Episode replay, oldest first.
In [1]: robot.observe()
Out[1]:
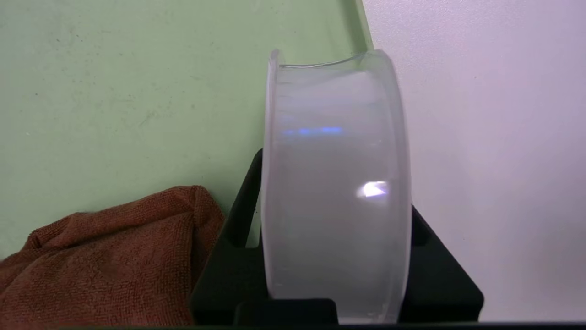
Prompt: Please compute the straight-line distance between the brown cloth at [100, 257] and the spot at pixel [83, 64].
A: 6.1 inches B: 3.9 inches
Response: B

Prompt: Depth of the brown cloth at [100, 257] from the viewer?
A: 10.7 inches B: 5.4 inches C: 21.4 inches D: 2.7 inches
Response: B

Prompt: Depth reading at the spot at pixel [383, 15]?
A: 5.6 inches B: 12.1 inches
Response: A

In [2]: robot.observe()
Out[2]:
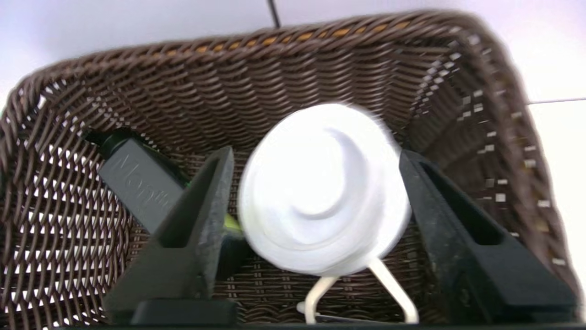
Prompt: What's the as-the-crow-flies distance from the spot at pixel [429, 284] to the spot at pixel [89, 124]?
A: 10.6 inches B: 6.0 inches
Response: A

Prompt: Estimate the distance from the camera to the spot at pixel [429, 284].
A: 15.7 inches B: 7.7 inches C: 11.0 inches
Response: B

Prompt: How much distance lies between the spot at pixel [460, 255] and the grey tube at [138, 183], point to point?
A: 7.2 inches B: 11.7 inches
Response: A

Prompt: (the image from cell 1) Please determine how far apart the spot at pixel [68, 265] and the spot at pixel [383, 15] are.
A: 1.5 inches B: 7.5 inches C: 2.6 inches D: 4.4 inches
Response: B

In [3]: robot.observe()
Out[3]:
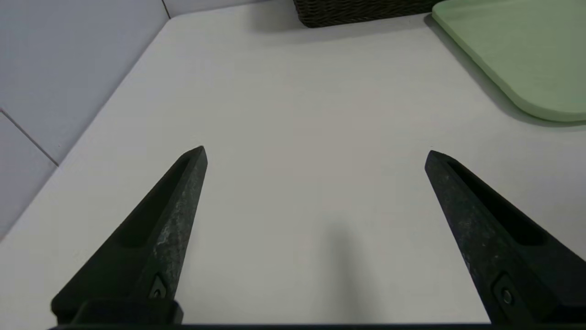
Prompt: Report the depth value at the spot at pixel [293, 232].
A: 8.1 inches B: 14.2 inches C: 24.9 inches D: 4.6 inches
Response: A

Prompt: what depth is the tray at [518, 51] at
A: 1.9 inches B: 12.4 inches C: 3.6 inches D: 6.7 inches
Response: B

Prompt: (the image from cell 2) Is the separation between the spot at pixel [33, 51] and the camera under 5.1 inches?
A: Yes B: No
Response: B

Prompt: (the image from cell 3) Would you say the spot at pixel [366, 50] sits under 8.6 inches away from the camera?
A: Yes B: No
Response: B

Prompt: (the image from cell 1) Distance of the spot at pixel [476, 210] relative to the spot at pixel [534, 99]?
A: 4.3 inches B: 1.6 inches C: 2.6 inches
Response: C

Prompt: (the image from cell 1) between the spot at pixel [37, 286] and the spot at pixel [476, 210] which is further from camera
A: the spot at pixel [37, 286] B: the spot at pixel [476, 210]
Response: B

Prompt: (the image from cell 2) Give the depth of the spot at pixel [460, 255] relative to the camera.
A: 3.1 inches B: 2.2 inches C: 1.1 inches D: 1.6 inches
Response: A

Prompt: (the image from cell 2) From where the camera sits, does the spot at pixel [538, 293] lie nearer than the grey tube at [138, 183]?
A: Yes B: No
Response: A

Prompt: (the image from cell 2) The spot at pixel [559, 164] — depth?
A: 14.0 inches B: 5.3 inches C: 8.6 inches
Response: C

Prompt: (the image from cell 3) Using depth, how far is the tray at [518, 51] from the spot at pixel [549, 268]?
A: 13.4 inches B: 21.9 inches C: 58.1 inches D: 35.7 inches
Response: A

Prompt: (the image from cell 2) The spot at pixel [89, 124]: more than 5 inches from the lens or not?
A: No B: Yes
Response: B

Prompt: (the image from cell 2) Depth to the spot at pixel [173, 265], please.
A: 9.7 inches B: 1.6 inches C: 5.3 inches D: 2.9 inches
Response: D

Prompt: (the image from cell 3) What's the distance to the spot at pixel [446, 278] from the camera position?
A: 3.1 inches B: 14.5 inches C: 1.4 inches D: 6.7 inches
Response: D

